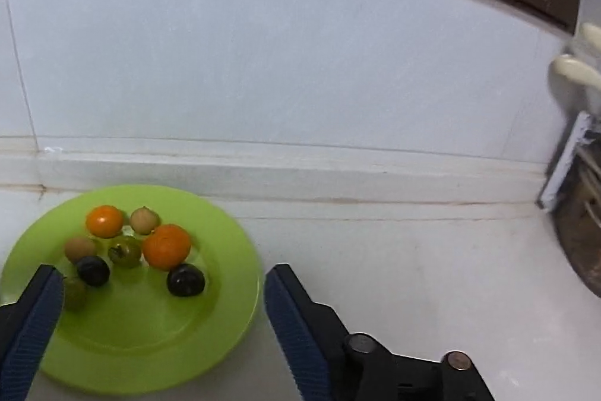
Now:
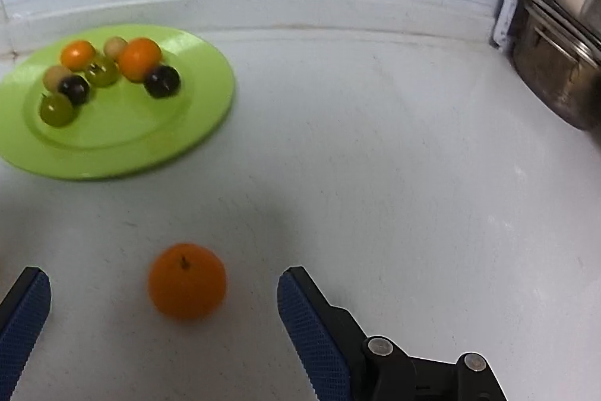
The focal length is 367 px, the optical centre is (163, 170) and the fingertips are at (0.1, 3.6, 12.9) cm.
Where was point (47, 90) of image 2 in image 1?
[67, 262]
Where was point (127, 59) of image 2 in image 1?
[152, 250]
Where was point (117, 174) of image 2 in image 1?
[127, 393]
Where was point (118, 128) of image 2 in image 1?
[135, 327]
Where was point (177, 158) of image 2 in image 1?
[192, 382]
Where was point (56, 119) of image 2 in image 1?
[72, 302]
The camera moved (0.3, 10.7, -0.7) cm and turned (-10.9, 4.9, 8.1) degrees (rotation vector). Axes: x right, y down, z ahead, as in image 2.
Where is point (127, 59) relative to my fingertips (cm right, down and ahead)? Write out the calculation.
Same point in image 1: (152, 250)
Lens distortion: small
With the camera's turn undone = (152, 250) rotated by (10.9, -4.9, -8.1) degrees = (127, 182)
Parallax in y = 182 - 59 = 123 px
Pixels from centre = 182 - 170 = 12 px
Depth = (focal length * move down - pixels from centre * move ahead) / parallax = (367 * 10.7 - 12 * (-0.7)) / 123 = (3926.9 - (-8.4)) / 123 = 3935.3 / 123 = 32.0 cm
Right of the camera ≈ -3.3 cm
Down from the camera ≈ -10.0 cm
From the fingertips = (right, down, depth) - fingertips = (-3.3, -10.0, 32.0) - (0.1, 3.6, 12.9) = (-3.4, -13.6, 19.1) cm
If I closed now, would that point be between the fingertips? no
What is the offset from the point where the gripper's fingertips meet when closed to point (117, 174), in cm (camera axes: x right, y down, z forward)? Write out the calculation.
Same point in image 1: (127, 393)
Lens distortion: too large to triangulate
Depth by eye ≈ 23.9 cm
Right of the camera = (x - centre x) * depth / focal length = (117 - 163) * 23.9 / 367 = -3.0 cm
Down from the camera = (y - centre y) * depth / focal length = (174 - 170) * 23.9 / 367 = 0.3 cm
From the fingertips = (right, down, depth) - fingertips = (-3.0, 0.3, 23.9) - (0.1, 3.6, 12.9) = (-3.1, -3.3, 11.0) cm
If I closed now, would that point be between the fingertips? no
